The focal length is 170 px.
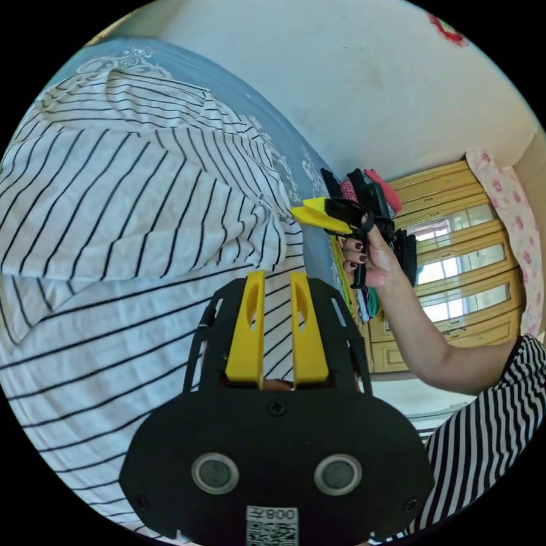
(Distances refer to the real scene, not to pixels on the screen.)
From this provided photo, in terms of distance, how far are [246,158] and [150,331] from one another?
382mm

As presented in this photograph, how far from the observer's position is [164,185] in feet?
0.594

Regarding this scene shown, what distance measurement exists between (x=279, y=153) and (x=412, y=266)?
56.21 inches

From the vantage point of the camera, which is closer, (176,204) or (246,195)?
(176,204)

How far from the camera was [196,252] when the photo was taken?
0.203m

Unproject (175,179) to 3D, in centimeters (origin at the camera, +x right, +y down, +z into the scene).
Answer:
(-13.6, -13.0, 19.5)

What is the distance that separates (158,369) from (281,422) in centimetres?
16.4

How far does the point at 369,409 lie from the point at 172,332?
0.190 metres

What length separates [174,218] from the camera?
0.610 feet

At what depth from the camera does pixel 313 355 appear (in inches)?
2.67

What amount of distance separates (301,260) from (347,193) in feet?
4.215

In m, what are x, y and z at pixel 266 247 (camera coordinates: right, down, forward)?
(-0.013, -0.045, 0.302)

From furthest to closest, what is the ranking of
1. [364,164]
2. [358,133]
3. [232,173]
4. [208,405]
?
1. [364,164]
2. [358,133]
3. [232,173]
4. [208,405]

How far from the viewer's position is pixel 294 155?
2.192 ft

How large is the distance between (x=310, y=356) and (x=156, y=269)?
175 mm

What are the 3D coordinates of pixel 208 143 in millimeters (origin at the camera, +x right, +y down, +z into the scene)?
(-126, -253, 263)

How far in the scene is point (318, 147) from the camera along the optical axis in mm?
1129

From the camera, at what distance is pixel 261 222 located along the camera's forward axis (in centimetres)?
31.4

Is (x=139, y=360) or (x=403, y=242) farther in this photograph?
(x=403, y=242)

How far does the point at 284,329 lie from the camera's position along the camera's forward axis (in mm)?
302

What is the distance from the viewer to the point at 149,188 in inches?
6.45

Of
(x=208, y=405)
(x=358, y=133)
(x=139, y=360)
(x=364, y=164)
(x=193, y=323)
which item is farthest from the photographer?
(x=364, y=164)
